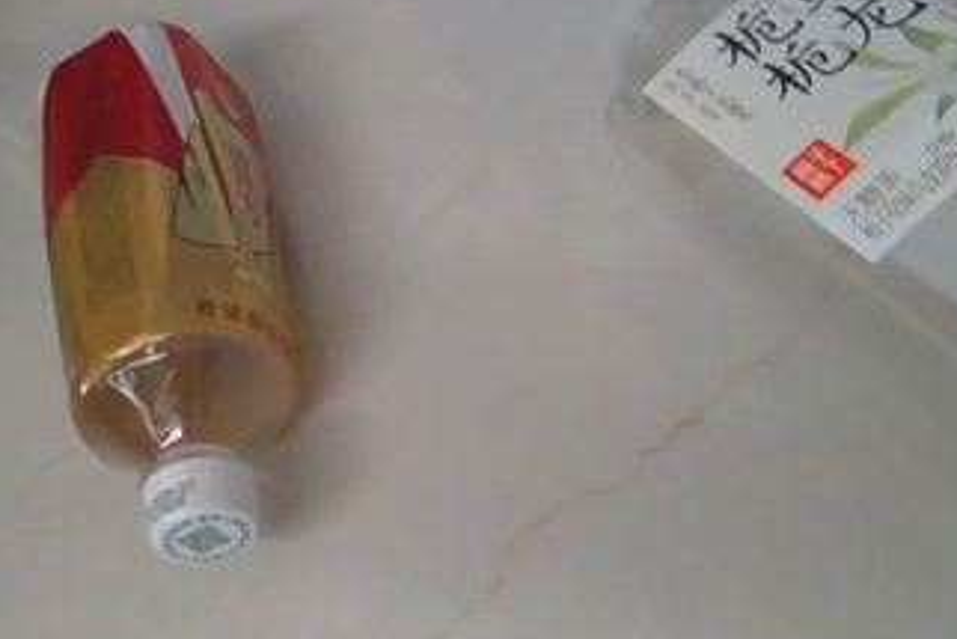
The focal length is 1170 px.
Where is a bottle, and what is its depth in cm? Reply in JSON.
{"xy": [164, 245], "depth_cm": 32.9}
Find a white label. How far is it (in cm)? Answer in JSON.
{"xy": [851, 87], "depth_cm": 24.9}
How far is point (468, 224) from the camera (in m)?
0.36
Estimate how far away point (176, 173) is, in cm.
34.5
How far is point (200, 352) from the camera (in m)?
0.32
